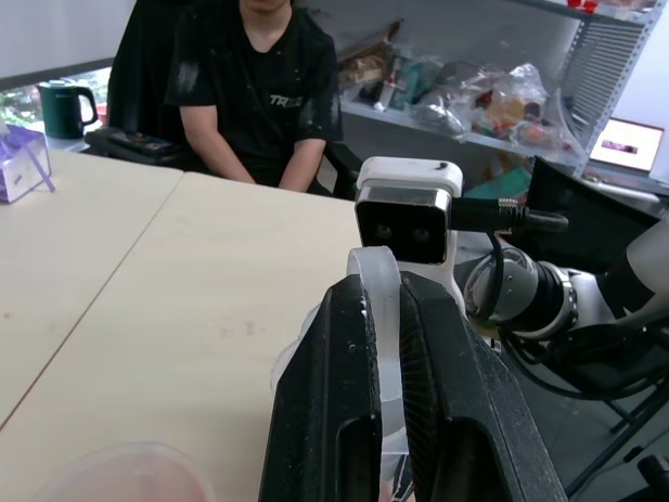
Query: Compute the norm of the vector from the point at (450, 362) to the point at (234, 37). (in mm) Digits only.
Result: 1066
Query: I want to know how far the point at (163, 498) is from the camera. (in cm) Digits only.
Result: 21.7
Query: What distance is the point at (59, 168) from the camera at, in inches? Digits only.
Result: 23.4
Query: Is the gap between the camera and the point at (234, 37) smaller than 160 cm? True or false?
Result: true
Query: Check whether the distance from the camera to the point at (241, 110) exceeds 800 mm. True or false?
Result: true
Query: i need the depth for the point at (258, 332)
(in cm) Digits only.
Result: 39.4
